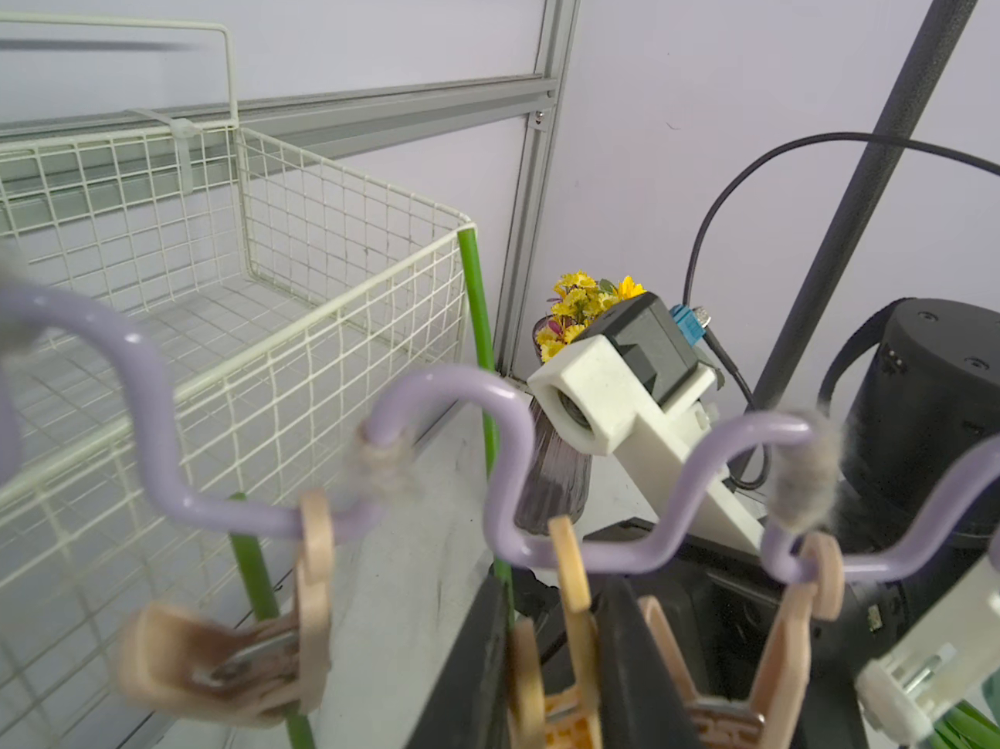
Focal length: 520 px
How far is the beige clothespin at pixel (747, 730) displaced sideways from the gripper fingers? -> 1.5 inches to the right
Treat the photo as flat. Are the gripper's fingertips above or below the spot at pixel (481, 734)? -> Above
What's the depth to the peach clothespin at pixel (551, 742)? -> ~3.4 inches
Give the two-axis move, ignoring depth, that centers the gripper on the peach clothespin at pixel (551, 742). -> 0.0 inches to the left, 0.4 inches down
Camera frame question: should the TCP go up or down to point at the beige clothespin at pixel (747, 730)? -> Down
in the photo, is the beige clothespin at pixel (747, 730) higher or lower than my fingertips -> Lower
